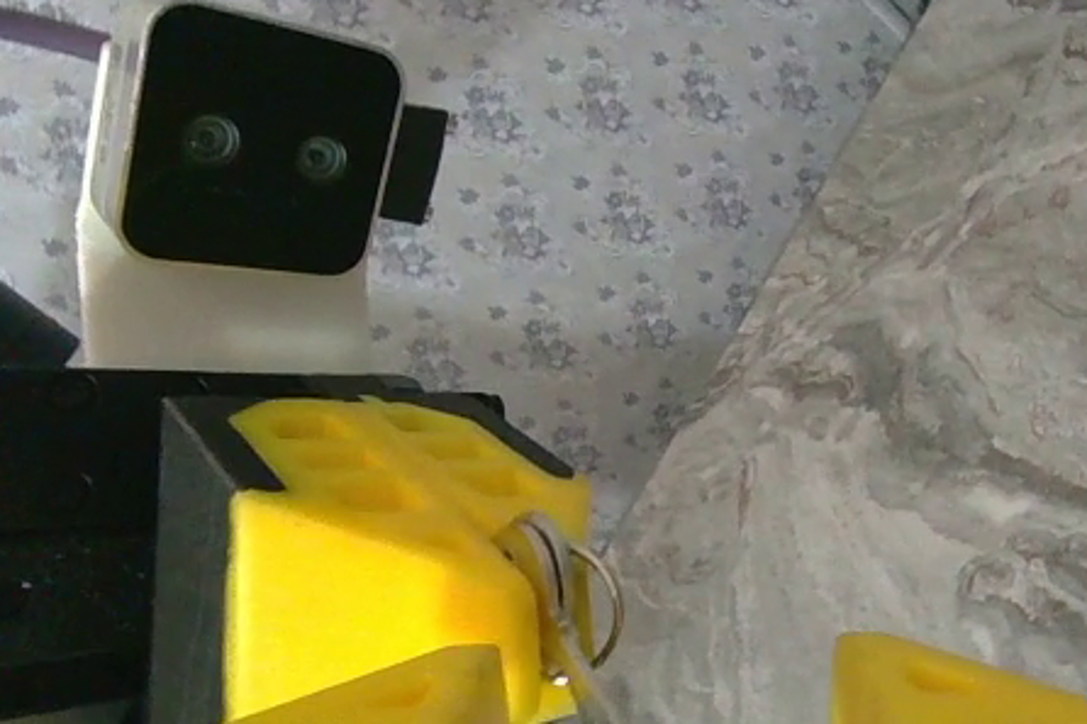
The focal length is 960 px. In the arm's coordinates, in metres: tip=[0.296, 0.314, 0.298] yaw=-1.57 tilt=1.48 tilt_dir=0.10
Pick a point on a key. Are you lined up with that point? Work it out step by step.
Key: pixel (534, 542)
Where the gripper would land if lowered straight down: below the picture
Offset right in the picture ≈ -0.010 m
Offset up in the picture ≈ 0.019 m
Picture right, in the arm's axes = (cos(yaw), sin(yaw)) = (cos(-1.57), sin(-1.57)) = (0.001, -1.000)
Picture up, in the arm's axes = (-sin(yaw), cos(yaw)) = (1.000, 0.001)
Move = offset right × picture right + offset up × picture up = -0.010 × (0.001, -1.000) + 0.019 × (1.000, 0.001) = (0.019, 0.010) m
Target = tip + move = (0.296, 0.314) + (0.019, 0.010) = (0.315, 0.324) m
Length of the move = √(0.019² + 0.010²) = 0.021 m
Lined up (within 0.02 m)? 0.021 ≥ 0.02, so no
